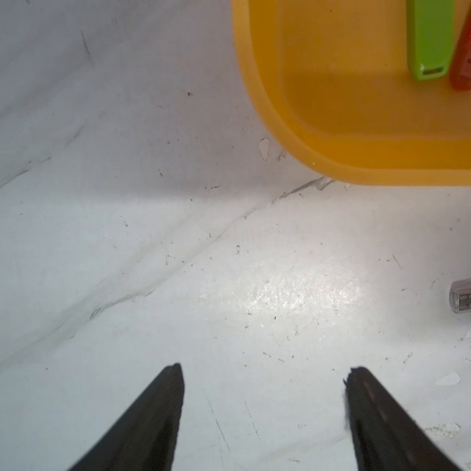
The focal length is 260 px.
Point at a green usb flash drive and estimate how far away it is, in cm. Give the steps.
Position in the image: (422, 54)
Endpoints: (407, 40), (453, 40)
Span in the image = 453 - 407 = 46 px
Real span: about 2.2 cm
Depth = focal length * real span / span in the image = 260 * 2.2 / 46 = 12.4 cm
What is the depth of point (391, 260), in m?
0.174
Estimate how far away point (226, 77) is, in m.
0.147
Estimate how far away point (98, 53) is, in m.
0.144
